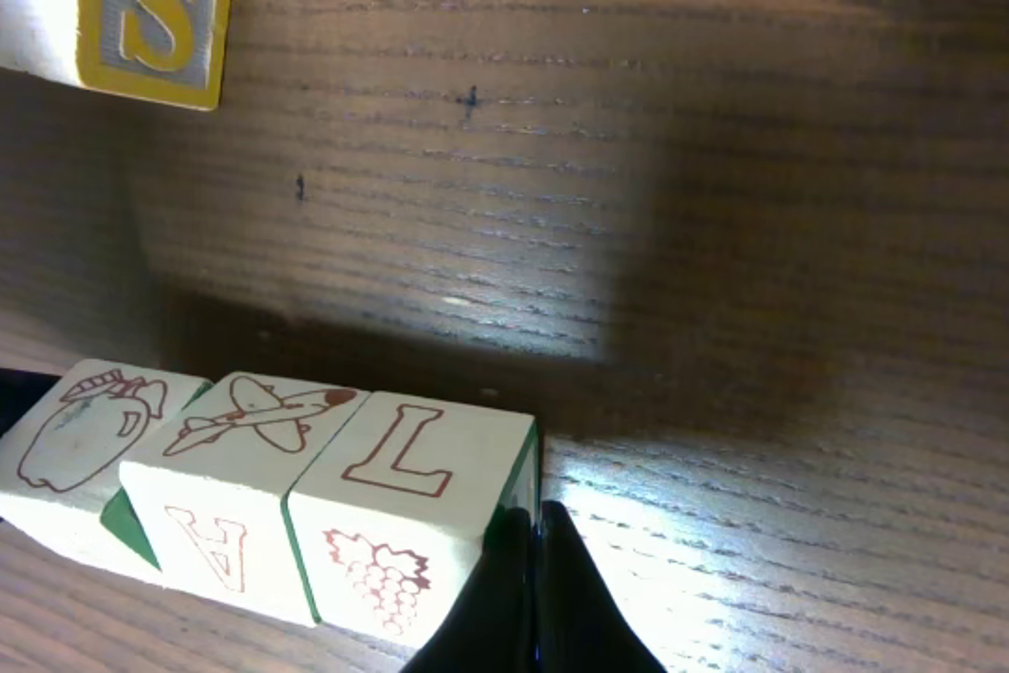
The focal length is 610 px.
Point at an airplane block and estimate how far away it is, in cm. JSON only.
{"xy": [210, 475], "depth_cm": 9.0}
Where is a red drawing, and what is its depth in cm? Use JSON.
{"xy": [98, 423], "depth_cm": 11.3}
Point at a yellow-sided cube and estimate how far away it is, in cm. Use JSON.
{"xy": [131, 47], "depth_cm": 9.7}
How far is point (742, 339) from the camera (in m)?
0.100
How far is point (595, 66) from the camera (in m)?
0.098
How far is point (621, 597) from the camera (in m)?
0.115
